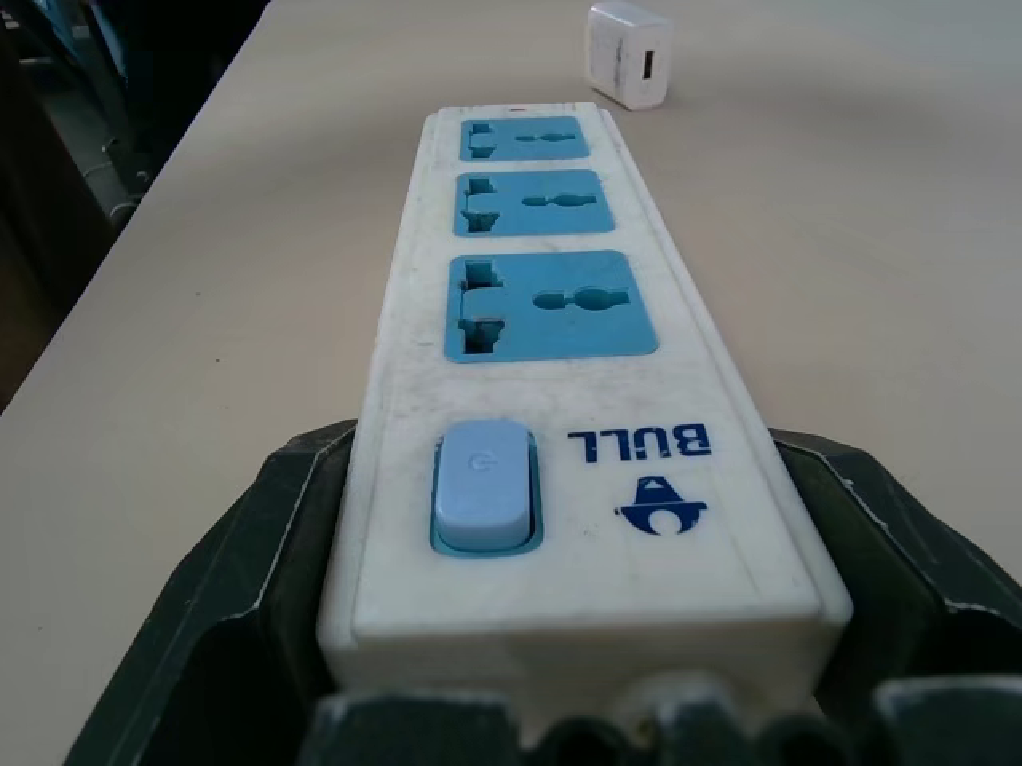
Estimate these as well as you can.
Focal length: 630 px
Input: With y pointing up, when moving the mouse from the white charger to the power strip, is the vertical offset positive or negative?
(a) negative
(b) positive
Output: (a)
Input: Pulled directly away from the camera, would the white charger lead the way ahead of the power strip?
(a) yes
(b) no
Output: (a)
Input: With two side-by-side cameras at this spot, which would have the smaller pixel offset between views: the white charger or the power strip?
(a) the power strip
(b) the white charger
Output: (b)
